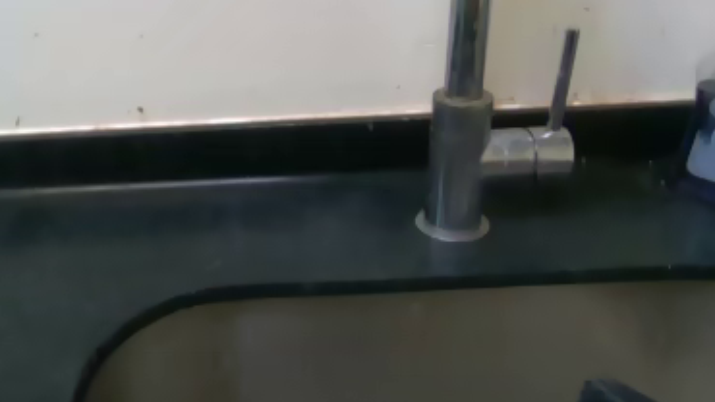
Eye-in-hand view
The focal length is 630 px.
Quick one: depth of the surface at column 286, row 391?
It's 427 mm away.
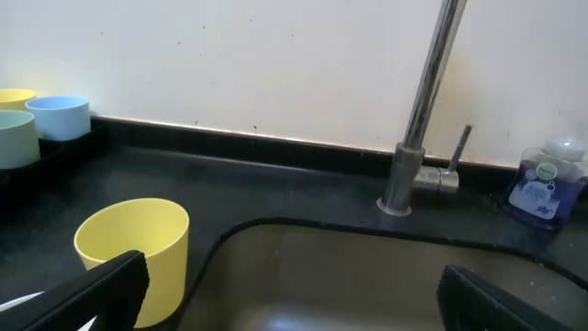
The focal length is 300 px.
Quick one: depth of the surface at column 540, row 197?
It's 455 mm away.
